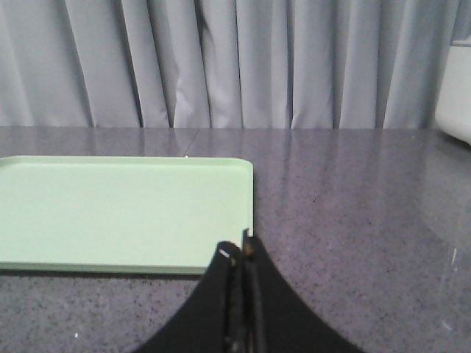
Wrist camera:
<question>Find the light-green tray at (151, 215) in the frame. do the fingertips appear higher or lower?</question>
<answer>lower</answer>
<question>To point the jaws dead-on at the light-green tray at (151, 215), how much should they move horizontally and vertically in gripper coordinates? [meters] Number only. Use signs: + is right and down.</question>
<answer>[-0.092, 0.112]</answer>
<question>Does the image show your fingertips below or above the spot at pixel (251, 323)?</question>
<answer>above</answer>
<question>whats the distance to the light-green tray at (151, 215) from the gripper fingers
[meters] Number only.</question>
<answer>0.287</answer>
